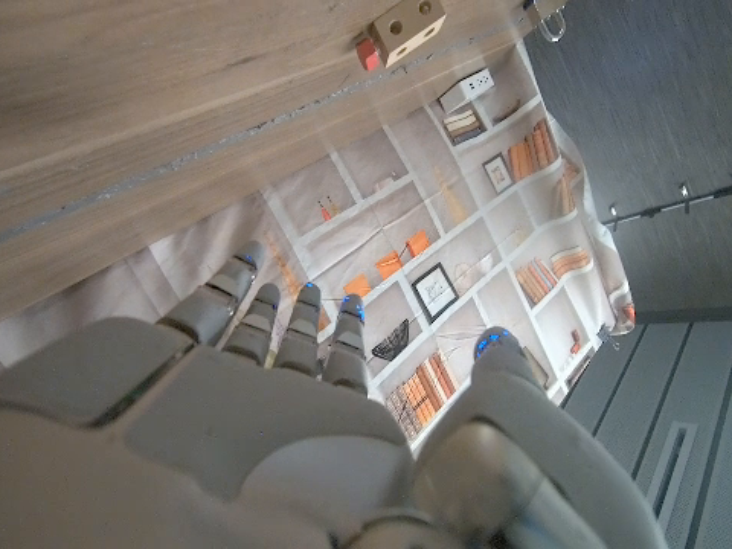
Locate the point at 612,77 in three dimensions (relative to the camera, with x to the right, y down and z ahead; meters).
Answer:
(1.344, -0.999, 2.010)

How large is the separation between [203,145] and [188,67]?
0.382ft

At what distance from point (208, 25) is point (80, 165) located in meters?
0.131

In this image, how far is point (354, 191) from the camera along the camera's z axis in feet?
2.352

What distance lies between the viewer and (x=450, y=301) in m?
0.807

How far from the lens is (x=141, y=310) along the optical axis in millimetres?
498

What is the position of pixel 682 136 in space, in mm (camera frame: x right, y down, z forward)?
(1672, -673, 1960)

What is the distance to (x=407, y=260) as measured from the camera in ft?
2.495

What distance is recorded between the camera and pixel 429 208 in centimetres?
81.7

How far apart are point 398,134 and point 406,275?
30.4 centimetres

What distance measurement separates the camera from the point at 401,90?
59.3 centimetres

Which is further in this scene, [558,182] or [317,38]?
[558,182]

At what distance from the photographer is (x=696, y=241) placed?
7.218ft

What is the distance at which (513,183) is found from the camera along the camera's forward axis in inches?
39.34

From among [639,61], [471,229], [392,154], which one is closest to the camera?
[392,154]

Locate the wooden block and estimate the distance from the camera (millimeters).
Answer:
(401, 29), 312 millimeters

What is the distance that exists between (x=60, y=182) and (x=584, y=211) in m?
1.247

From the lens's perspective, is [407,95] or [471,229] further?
[471,229]
